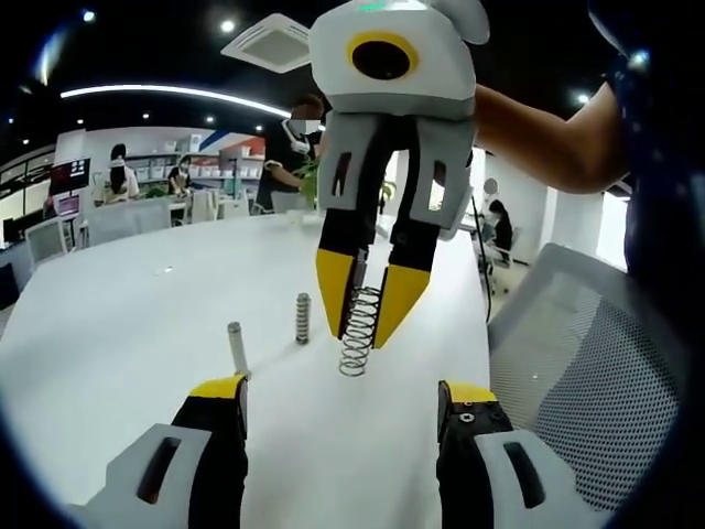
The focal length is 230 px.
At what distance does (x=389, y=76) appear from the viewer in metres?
0.070

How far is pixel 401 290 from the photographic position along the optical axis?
10.8 cm

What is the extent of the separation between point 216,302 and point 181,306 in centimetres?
5.7

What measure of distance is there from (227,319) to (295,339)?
10.0cm

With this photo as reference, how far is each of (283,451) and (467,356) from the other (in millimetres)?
222

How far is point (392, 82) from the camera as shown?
76 millimetres

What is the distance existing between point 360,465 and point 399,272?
13.0 centimetres

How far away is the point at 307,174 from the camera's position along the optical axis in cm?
81.9

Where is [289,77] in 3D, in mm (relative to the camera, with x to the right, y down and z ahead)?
(-954, -3143, 2655)

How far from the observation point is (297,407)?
6.44 inches

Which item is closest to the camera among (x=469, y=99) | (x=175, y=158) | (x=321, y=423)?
(x=469, y=99)

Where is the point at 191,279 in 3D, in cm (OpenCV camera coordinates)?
(-29.4, 0.9, 36.5)

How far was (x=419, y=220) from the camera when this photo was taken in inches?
4.14

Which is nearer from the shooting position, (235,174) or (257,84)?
(257,84)

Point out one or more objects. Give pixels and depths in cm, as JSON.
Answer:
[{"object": "pin", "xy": [237, 346], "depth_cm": 16.8}]

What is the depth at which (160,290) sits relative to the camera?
30.5cm

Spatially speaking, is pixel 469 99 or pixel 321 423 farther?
pixel 321 423

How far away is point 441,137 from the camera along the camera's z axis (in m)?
0.098
